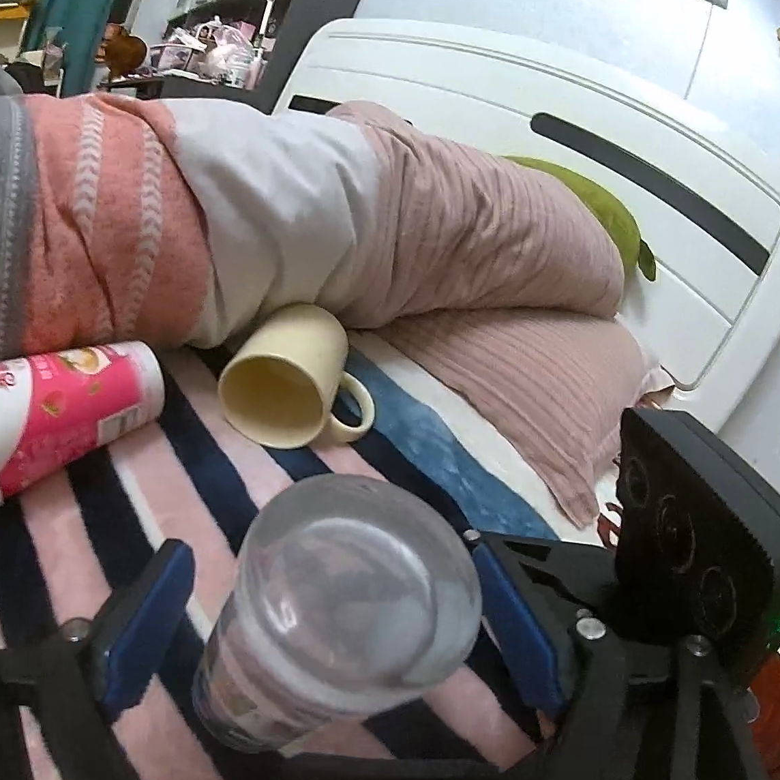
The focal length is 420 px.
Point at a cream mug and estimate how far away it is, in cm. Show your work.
Pixel: (276, 392)
Endpoints: (264, 323), (311, 441)
Apparent size = √((311 − 264)² + (441 − 323)²) = 127 px
Real size ≈ 9.4 cm
Depth = focal length × real size / apparent size = 420 × 9.4 / 127 = 31.1 cm
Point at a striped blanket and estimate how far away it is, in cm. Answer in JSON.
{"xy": [56, 540], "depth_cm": 18.6}
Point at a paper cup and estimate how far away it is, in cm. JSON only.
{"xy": [34, 414], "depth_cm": 17.6}
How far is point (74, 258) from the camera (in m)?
0.19
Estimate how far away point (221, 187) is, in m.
0.23
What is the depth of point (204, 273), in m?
0.25
